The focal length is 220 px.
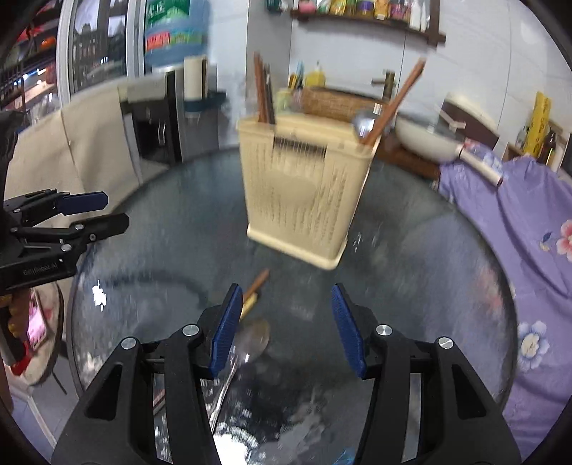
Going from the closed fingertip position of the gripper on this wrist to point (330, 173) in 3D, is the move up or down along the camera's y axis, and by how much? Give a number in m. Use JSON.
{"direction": "up", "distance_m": 0.088}

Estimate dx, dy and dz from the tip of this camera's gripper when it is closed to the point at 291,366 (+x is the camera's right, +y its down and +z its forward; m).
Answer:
(0.004, 0.091, 0.049)

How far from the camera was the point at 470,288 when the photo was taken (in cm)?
24.3

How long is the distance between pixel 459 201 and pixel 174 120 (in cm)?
105.1

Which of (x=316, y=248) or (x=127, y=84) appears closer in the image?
(x=316, y=248)

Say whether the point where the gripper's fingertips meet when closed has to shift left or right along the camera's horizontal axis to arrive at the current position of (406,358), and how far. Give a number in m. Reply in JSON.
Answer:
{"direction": "right", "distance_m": 0.040}

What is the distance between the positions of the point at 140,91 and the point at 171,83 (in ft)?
0.62

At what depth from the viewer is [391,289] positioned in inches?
9.79

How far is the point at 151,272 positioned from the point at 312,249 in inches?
8.38

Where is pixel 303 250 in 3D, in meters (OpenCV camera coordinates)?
(0.022, 0.025, 0.278)

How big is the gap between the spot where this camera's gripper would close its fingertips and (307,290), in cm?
12.3

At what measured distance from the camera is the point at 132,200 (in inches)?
14.29

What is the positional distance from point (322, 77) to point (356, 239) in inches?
39.39

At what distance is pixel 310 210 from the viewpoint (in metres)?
0.23

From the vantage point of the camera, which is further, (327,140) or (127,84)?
(127,84)

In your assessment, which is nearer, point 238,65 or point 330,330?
point 330,330

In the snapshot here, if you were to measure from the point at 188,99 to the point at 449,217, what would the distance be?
0.89 m

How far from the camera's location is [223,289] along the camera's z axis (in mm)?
239

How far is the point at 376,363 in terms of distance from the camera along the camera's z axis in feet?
0.20

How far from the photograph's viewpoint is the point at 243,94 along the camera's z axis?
2.572 ft

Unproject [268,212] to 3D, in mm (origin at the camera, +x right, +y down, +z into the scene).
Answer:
(-21, -22, 266)

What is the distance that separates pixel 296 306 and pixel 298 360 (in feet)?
0.20

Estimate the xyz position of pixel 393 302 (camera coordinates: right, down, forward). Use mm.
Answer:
(130, 87, 234)

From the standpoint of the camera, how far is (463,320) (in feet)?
0.67

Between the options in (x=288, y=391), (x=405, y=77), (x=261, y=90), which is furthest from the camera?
(x=405, y=77)

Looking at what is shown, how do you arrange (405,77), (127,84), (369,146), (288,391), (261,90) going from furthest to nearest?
(405,77), (127,84), (261,90), (369,146), (288,391)

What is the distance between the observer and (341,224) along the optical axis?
0.740 feet
